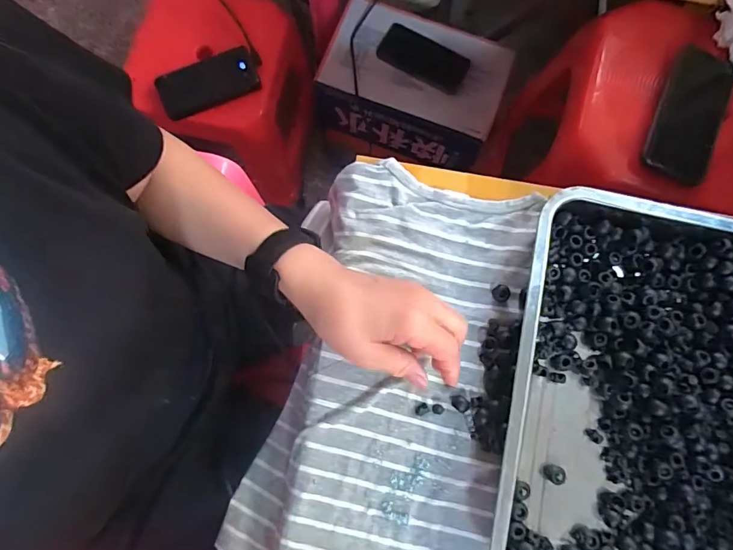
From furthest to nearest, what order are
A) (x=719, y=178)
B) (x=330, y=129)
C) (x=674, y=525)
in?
(x=330, y=129), (x=719, y=178), (x=674, y=525)

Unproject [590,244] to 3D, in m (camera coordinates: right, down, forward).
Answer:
(0.202, -0.027, 0.414)

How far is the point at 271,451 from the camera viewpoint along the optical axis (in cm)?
43.6

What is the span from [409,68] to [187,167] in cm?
59.2

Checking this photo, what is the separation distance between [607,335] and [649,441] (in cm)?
9.3

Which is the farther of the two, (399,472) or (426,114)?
(426,114)

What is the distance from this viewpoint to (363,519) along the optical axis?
38.6 centimetres

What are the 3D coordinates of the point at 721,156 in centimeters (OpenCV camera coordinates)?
(44.4, -14.9, 57.3)

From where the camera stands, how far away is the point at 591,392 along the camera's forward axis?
0.41m

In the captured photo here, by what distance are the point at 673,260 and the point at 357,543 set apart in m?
0.37

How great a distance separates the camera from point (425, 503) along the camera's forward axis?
0.39m

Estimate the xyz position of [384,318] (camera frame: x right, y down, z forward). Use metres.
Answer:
(0.013, 0.031, 0.329)

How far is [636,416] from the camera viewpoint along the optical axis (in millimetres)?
393

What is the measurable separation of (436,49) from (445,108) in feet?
0.40

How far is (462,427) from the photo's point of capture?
1.311 ft

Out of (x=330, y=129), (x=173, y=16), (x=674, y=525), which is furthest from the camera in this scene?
(x=330, y=129)

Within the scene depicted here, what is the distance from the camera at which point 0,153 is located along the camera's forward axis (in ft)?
0.71

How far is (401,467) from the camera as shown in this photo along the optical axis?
1.291 ft

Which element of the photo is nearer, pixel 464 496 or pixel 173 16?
pixel 464 496

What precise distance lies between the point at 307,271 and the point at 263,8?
0.64 m

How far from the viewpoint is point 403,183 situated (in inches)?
17.24

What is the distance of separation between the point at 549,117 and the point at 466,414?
0.73 m
